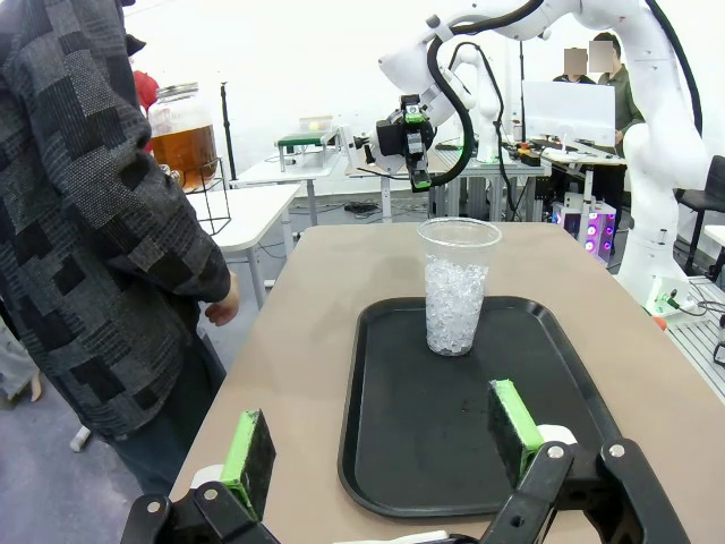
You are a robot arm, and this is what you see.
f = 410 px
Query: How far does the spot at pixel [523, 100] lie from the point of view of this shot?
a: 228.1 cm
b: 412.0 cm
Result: a
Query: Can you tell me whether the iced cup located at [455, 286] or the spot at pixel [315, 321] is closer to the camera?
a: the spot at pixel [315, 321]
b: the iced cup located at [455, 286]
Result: b
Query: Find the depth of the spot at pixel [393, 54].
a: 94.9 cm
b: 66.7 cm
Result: b
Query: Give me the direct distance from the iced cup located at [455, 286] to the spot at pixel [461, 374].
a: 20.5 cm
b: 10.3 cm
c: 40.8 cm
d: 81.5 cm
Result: b
